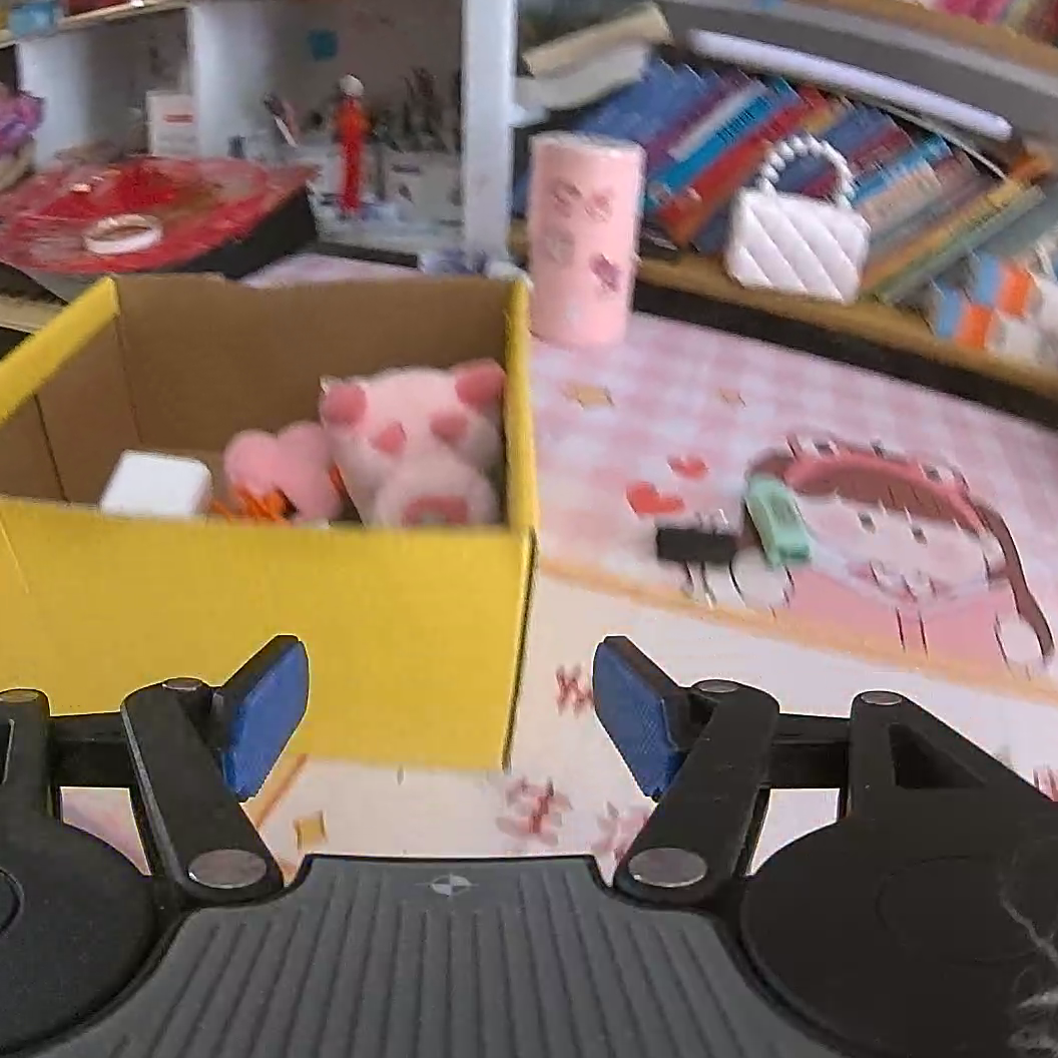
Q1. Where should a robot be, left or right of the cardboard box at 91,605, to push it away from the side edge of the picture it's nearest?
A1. left

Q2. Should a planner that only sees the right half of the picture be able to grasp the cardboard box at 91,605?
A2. no

